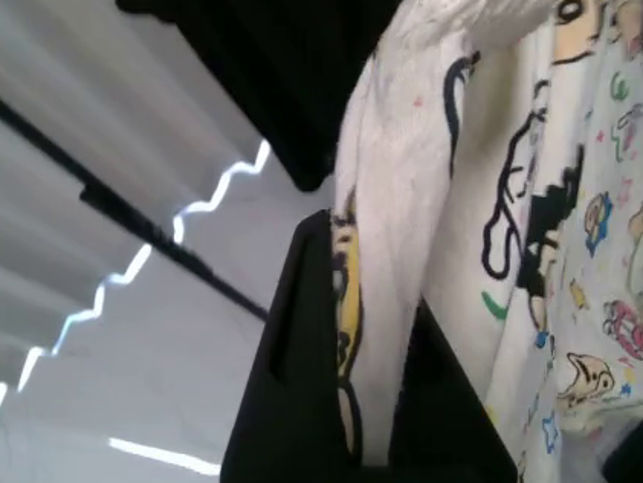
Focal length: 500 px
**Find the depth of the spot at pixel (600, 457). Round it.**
0.7 m.

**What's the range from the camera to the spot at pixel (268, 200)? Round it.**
1.6 m.

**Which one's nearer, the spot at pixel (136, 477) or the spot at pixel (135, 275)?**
The spot at pixel (136, 477).

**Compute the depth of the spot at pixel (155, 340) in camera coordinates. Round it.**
1.5 m.

